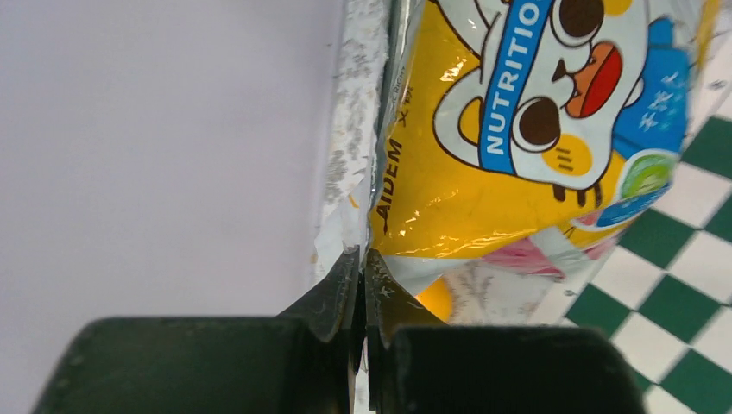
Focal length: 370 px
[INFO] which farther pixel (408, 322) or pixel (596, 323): pixel (596, 323)
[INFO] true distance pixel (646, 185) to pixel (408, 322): 17.5 cm
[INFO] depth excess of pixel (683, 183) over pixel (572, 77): 10.4 cm
